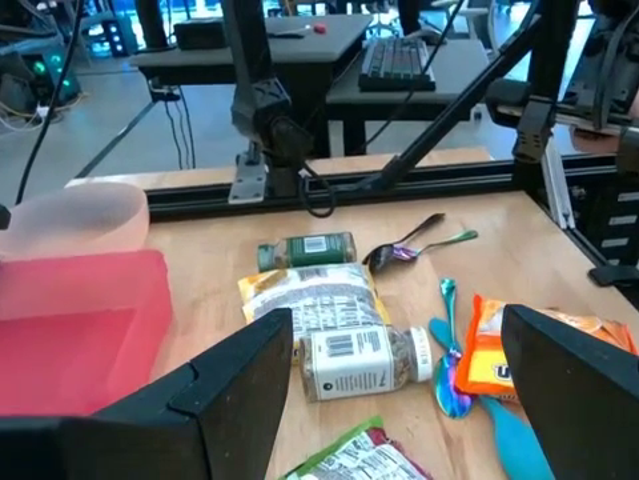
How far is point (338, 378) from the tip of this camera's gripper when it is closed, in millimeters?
253

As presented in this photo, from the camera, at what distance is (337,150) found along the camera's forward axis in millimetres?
937

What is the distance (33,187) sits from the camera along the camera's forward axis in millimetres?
2766

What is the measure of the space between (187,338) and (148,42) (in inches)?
31.22

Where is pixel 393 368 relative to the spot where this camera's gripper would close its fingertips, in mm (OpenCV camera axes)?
(41, 83, 235)

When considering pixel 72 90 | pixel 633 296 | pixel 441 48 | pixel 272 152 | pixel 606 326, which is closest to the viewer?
pixel 606 326

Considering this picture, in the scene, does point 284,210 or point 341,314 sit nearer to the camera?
point 341,314

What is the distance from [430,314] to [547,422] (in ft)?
1.19

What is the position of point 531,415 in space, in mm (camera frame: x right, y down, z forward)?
(46, 38, 88)

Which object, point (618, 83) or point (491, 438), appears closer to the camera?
point (491, 438)

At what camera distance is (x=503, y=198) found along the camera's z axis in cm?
61.5

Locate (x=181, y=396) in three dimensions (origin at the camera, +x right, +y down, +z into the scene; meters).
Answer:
(-0.020, 0.023, 0.065)

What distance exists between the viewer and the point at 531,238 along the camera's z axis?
1.736 feet

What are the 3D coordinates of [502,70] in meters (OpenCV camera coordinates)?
(0.237, -0.220, 0.540)

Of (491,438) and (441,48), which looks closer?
(491,438)

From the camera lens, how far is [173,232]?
0.61 m

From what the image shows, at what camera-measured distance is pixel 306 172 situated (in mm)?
651

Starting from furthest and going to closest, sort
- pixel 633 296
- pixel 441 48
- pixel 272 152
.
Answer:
pixel 441 48 > pixel 272 152 > pixel 633 296

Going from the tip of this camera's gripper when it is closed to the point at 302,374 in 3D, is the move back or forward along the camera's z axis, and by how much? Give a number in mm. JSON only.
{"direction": "forward", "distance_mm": 242}

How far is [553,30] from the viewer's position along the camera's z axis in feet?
1.67

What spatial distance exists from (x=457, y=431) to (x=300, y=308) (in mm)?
167

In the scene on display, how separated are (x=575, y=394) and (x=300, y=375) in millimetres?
333

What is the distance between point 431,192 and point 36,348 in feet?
1.69

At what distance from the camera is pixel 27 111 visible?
3.86m

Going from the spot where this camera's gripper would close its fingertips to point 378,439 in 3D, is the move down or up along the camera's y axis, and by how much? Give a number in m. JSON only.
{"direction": "down", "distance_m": 0.120}

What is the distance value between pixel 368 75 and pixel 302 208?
38.3 centimetres

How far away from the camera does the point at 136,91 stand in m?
4.40
